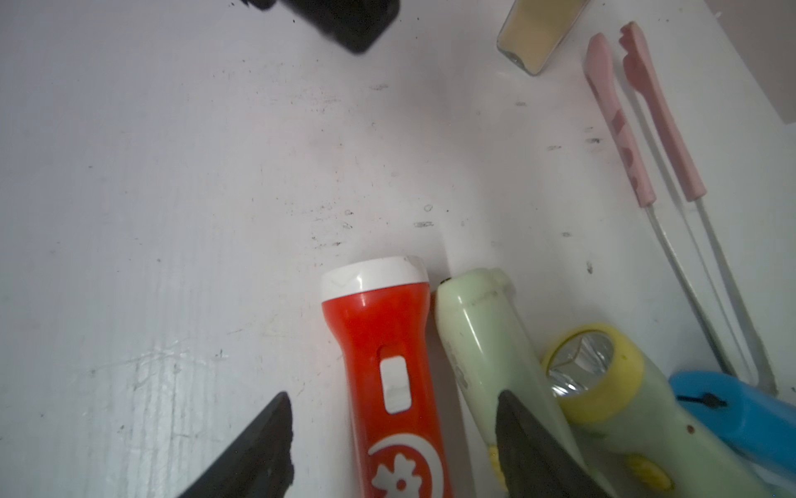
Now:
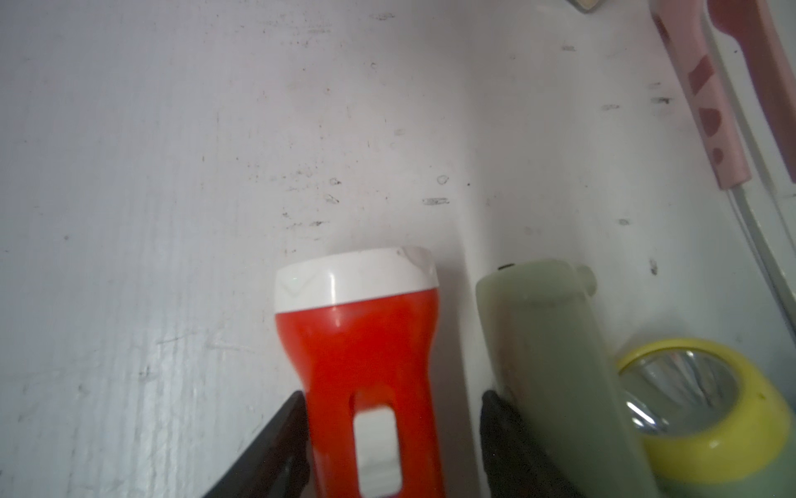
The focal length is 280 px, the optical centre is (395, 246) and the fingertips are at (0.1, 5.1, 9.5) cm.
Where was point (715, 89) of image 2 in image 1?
[627, 134]
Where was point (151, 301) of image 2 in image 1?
[220, 304]
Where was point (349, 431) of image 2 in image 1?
[377, 372]
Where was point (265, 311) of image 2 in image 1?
[302, 308]
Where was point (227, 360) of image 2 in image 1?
[277, 344]
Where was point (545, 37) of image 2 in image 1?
[502, 96]
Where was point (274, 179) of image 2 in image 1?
[304, 213]
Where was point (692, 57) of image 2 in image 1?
[611, 110]
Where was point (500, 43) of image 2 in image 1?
[469, 103]
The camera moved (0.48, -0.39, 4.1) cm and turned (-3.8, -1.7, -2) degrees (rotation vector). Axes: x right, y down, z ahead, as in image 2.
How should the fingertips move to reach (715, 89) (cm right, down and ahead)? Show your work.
Match in image 1: (627, 134)
Lens distortion: small
Without the rotation = (627, 134) rotated by (3.8, 1.7, 2) degrees = (653, 117)
Disparity in x = 653 − 715 = -62 px
Pixels from centre = 653 − 395 = 258 px
Depth = (focal length × move right − pixels from centre × move ahead) / disparity = (280 × 0.48 − 258 × 4.1) / (-62) = (134.4 − 1057.8) / (-62) = -923.4 / (-62) = 14.9 cm
Right of the camera ≈ 17.1 cm
Down from the camera ≈ -7.8 cm
From the fingertips = (right, down, depth) − fingertips = (17.1, -7.8, 14.9) − (0.1, 5.1, 9.5) = (17.0, -12.9, 5.4) cm
Between the fingers? no
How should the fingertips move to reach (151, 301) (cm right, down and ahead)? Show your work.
Match in image 1: (220, 304)
Lens distortion: small
Without the rotation = (220, 304) rotated by (3.8, 1.7, 2) degrees = (232, 278)
Disparity in x = 232 − 151 = 81 px
Pixels from centre = 232 − 395 = -163 px
Depth = (focal length × move right − pixels from centre × move ahead) / disparity = (280 × 0.48 − (-163) × 4.1) / 81 = (134.4 − (-668.3)) / 81 = 802.7 / 81 = 9.9 cm
Right of the camera ≈ -8.7 cm
Down from the camera ≈ 1.8 cm
From the fingertips = (right, down, depth) − fingertips = (-8.7, 1.8, 9.9) − (0.1, 5.1, 9.5) = (-8.8, -3.3, 0.4) cm
Between the fingers? no
